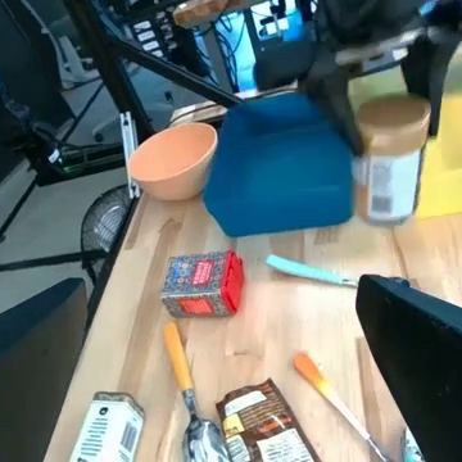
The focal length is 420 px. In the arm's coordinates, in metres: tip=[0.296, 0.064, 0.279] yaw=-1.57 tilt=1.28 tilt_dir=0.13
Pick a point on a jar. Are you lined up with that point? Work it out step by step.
Jar: pixel (390, 161)
Where the gripper would land if lowered straight down: below the image
Offset right in the image ≈ 0.100 m
Offset up in the image ≈ 0.220 m
Image right, in the arm's axes = (cos(yaw), sin(yaw)) = (cos(-1.57), sin(-1.57)) = (0.001, -1.000)
Image up, in the arm's axes = (-sin(yaw), cos(yaw)) = (1.000, 0.001)
Move = offset right × image right + offset up × image up = 0.100 × (0.001, -1.000) + 0.220 × (1.000, 0.001) = (0.220, -0.100) m
Goal = tip + move = (0.296, 0.064) + (0.220, -0.100) = (0.516, -0.036) m
Distance to move = √(0.220² + (-0.100)²) = 0.242 m
Lined up (within 0.02 m)? 0.242 ≥ 0.02, so no
